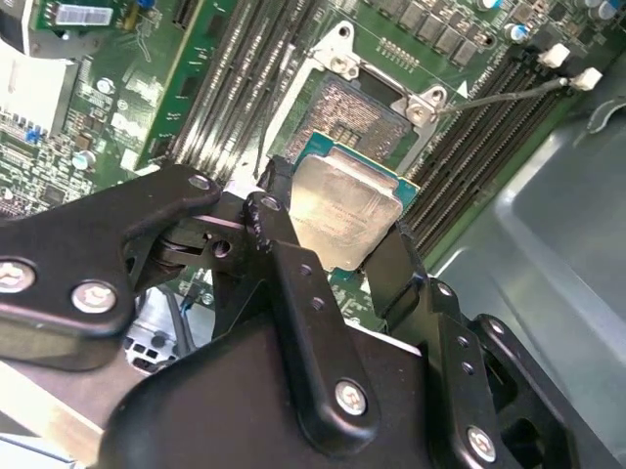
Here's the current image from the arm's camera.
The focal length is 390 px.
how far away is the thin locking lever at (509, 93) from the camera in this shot About 190 mm
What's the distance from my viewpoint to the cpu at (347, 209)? About 142 mm
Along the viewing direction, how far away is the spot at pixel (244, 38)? About 183 mm
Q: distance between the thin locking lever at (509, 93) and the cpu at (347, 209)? About 114 mm
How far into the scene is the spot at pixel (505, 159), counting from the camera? About 206 mm
